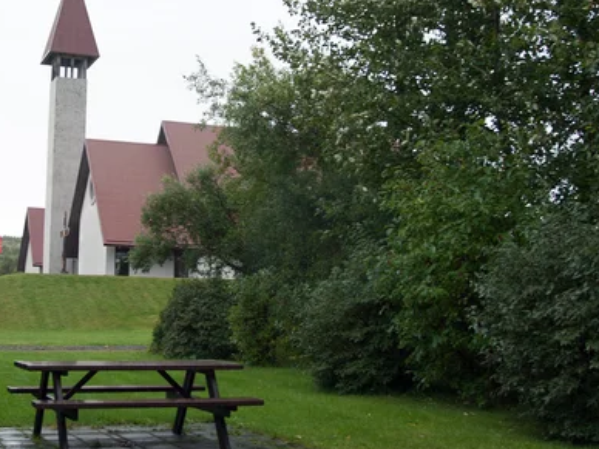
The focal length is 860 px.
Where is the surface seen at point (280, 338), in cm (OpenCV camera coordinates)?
(-42, 246, 1852)

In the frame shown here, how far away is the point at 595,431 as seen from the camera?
27.5 feet

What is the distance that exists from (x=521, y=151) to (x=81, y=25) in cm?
5042

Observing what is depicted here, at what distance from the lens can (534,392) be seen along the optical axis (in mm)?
8711

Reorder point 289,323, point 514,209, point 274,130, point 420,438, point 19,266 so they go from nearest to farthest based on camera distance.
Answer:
point 420,438 → point 514,209 → point 289,323 → point 274,130 → point 19,266

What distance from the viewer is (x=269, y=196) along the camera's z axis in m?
21.3

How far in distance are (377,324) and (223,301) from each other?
8113 millimetres

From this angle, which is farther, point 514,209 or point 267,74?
point 267,74

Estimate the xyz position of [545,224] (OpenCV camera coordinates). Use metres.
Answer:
(2.80, 0.00, 9.67)

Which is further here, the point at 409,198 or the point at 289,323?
the point at 289,323

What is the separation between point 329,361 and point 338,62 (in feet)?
25.4

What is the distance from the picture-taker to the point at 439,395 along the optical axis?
12877 millimetres

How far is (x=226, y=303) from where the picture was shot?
68.0 ft

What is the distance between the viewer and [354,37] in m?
18.3

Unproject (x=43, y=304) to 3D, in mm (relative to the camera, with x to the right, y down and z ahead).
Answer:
(-12067, 3810, 41262)

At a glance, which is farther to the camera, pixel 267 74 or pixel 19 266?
pixel 19 266

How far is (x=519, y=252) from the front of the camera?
9.56 m

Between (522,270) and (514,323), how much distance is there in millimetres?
654

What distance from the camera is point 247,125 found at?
21715 millimetres

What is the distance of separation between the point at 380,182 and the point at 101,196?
34125 millimetres

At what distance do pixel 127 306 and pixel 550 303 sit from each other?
35342mm

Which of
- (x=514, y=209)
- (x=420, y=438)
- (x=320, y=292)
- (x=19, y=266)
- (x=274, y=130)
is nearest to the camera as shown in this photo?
(x=420, y=438)

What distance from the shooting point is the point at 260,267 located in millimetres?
23467
